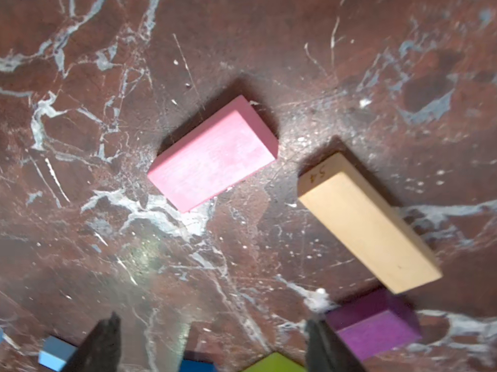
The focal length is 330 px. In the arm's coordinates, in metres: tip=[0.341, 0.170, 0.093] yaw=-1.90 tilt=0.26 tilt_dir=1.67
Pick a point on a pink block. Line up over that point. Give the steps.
Pink block: at (232, 144)
Going straight down, the gripper lands at: (252, 169)
Offset right in the image ≈ -0.010 m
Offset up in the image ≈ 0.011 m
Image right, in the arm's axes = (cos(yaw), sin(yaw)) = (cos(-1.90), sin(-1.90)) = (-0.323, -0.946)
Image up, in the arm's axes = (-sin(yaw), cos(yaw)) = (0.946, -0.323)
Move = offset right · image right + offset up · image up = -0.010 · (-0.323, -0.946) + 0.011 · (0.946, -0.323) = (0.014, 0.006) m
New position = tip + move = (0.341, 0.170) + (0.014, 0.006) = (0.355, 0.176) m
Distance to move = √(0.014² + 0.006²) = 0.015 m
Lined up already (within 0.02 m)? 0.015 < 0.02, so yes
